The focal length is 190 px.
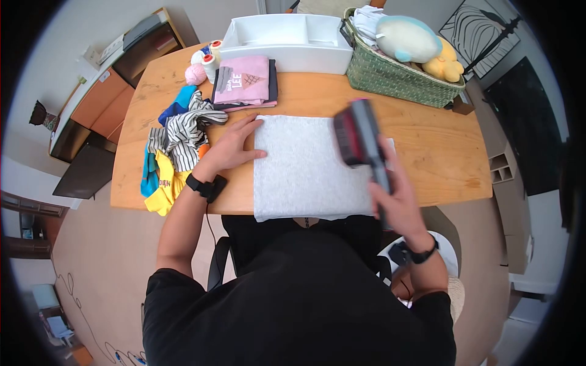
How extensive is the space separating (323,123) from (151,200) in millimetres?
512

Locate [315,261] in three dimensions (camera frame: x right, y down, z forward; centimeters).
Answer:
(5.8, 16.9, 38.3)

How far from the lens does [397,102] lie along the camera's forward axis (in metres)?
0.493

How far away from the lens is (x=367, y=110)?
0.295 metres

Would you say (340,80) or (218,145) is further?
(340,80)

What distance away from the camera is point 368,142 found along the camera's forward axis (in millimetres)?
294

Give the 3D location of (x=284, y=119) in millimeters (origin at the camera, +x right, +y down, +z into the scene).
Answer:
(-12, -172, 479)

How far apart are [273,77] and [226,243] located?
1.660ft

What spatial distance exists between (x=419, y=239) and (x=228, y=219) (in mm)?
516

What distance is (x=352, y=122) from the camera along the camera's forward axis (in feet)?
1.014

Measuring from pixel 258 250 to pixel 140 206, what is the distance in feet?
1.318

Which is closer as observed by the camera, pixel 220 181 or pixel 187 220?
pixel 187 220

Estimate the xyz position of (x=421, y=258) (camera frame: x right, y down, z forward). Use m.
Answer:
(0.258, 0.144, 0.278)

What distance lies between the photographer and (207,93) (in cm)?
48.0

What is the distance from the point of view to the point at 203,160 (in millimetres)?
379

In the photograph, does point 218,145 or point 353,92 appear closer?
point 218,145

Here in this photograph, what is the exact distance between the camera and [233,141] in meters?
0.396

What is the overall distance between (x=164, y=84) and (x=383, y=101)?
0.765 meters

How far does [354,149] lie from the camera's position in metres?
0.319

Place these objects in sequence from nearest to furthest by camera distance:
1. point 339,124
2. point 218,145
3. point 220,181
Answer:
point 339,124
point 218,145
point 220,181

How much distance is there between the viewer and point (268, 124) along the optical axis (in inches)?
18.75

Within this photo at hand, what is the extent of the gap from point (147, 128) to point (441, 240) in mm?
1470

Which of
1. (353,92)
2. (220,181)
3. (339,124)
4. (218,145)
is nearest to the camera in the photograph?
(339,124)
